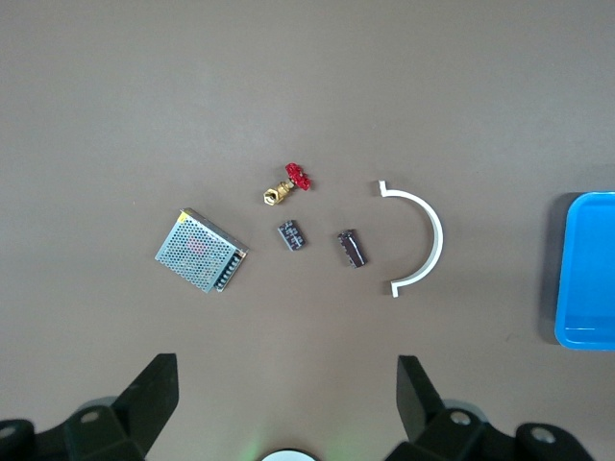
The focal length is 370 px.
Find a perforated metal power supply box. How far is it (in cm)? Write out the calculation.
Position in the image: (199, 252)
Endpoints: (170, 231), (232, 273)
Span in pixels = √((232 − 170)² + (273 − 231)²) = 75 px
Actual span ≈ 12.6 cm
Distance from the camera = focal length × actual span / span in pixels = 370 × 12.6 / 75 = 62.2 cm
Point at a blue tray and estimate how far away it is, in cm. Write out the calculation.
Position in the image: (586, 300)
Endpoints: (585, 194), (585, 349)
Span in pixels = 349 − 194 = 155 px
Actual span ≈ 26.1 cm
Distance from the camera = focal length × actual span / span in pixels = 370 × 26.1 / 155 = 62.3 cm
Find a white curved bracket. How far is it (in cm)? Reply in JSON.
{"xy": [387, 192], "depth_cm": 60.6}
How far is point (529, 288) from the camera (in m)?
0.637
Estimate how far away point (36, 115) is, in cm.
64.6
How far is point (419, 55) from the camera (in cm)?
58.5
